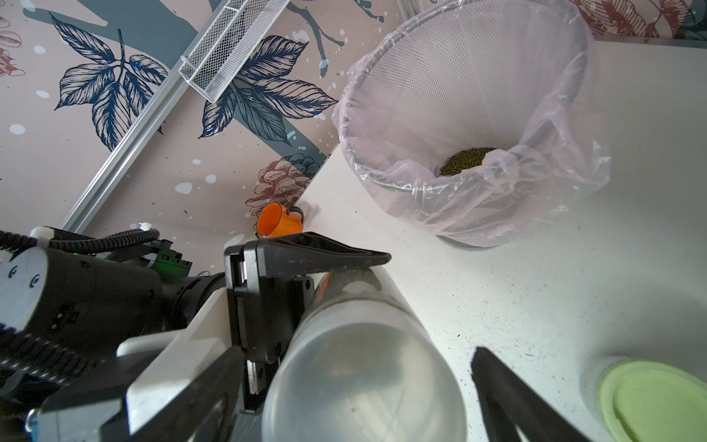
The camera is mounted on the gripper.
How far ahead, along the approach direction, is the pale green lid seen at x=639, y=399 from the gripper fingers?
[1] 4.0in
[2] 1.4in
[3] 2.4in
3
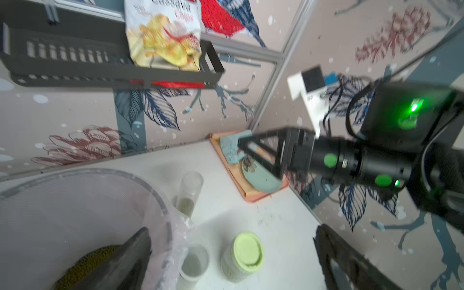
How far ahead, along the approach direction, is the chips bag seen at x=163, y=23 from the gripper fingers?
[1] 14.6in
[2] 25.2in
1
